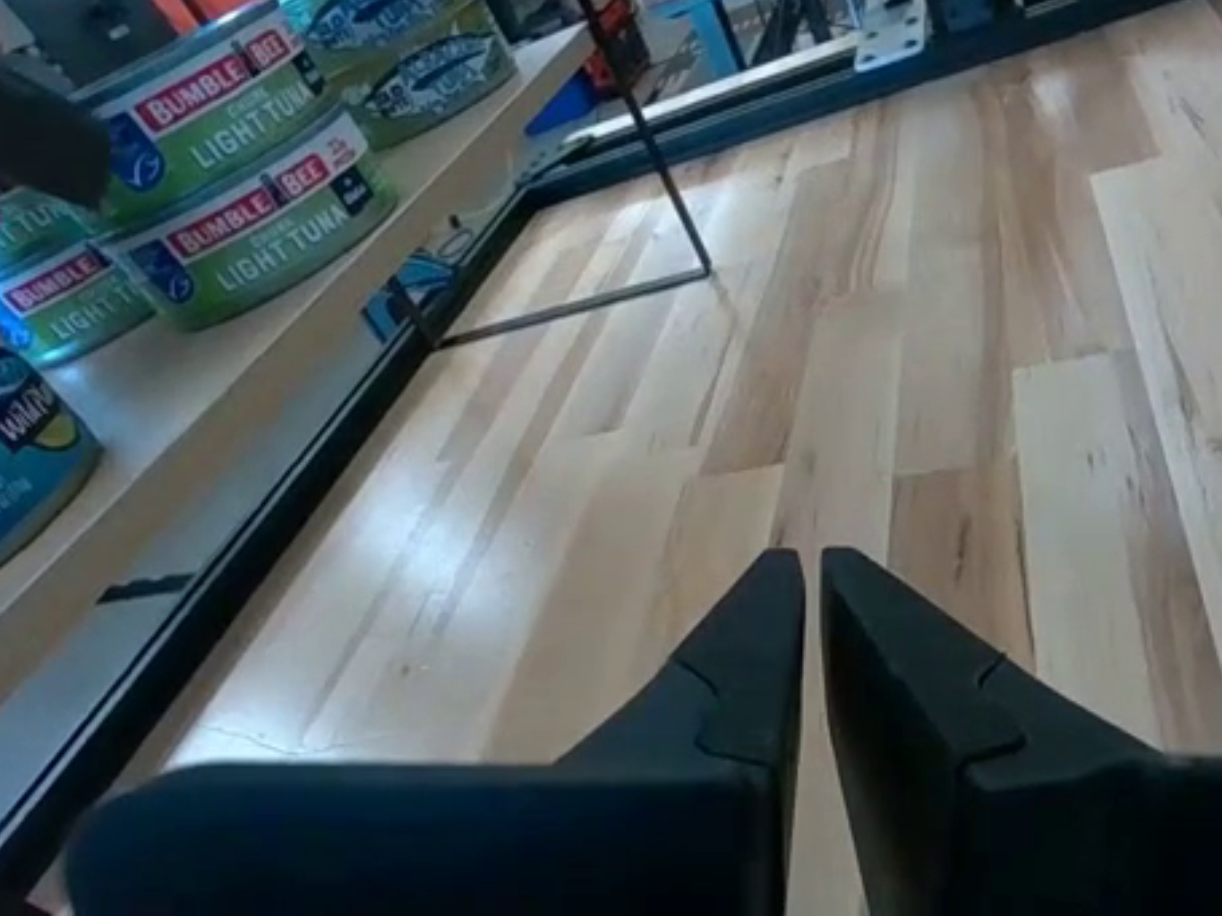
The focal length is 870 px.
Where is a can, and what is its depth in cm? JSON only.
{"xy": [253, 235], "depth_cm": 23.9}
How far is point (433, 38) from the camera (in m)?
0.350
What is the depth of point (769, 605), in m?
0.086
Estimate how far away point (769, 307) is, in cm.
44.3
